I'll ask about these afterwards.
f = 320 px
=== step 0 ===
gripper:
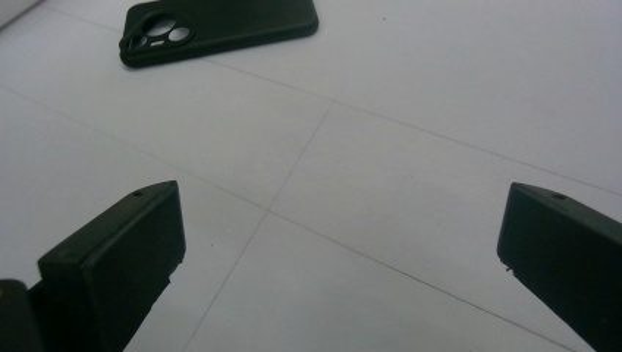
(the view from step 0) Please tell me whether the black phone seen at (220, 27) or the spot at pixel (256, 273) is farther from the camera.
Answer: The black phone seen at (220, 27)
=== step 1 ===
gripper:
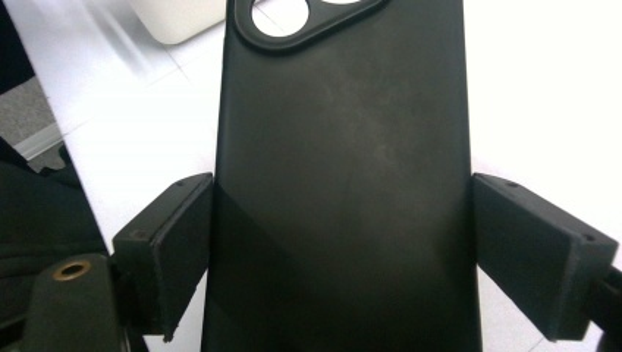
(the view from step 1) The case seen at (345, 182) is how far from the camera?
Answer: 0.079 metres
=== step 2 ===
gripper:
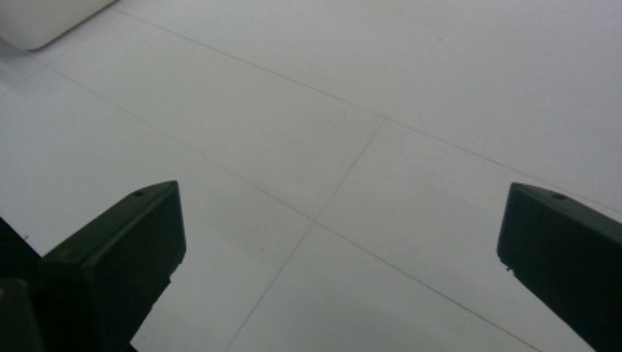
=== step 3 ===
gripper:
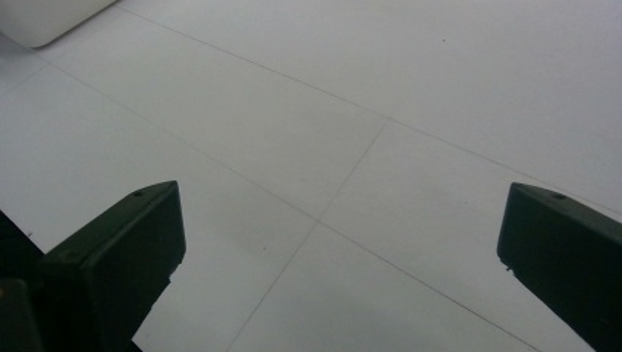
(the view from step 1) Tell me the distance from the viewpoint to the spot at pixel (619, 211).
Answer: 0.182 metres
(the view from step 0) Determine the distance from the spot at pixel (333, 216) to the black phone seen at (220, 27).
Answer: 0.187 metres
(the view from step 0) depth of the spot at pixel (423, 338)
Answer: 0.153 metres
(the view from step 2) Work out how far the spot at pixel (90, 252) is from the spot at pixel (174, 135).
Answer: 0.199 metres
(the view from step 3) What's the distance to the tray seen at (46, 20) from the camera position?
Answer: 0.298 metres
